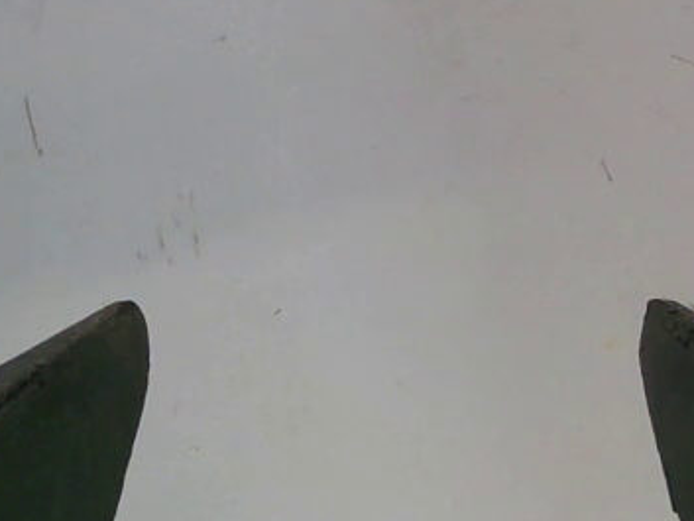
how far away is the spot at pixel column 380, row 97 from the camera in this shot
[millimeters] It's 358mm away.
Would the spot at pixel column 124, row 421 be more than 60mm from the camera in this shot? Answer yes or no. Yes
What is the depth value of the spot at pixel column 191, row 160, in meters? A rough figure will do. Maybe 0.35m.
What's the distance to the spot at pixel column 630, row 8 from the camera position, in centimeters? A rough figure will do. 37cm.
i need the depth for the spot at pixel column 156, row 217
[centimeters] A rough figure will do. It's roughly 34cm from the lens.
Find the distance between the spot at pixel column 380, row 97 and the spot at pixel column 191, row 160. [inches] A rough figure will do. Somewhere around 3in.
